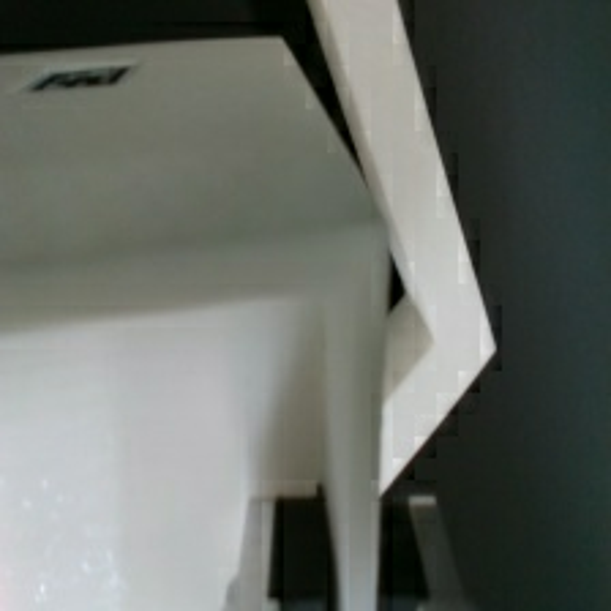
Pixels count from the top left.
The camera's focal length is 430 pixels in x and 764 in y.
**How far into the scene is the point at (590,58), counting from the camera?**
The point at (590,58) lies at roughly 7.4 in from the camera.

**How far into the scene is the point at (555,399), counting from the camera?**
The point at (555,399) lies at roughly 8.8 in from the camera.

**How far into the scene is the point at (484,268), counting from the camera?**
The point at (484,268) lies at roughly 7.8 in from the camera.

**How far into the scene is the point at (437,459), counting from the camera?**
The point at (437,459) lies at roughly 8.5 in from the camera.

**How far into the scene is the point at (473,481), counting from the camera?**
The point at (473,481) lies at roughly 8.8 in from the camera.

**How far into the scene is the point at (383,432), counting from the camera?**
The point at (383,432) lies at roughly 6.8 in from the camera.

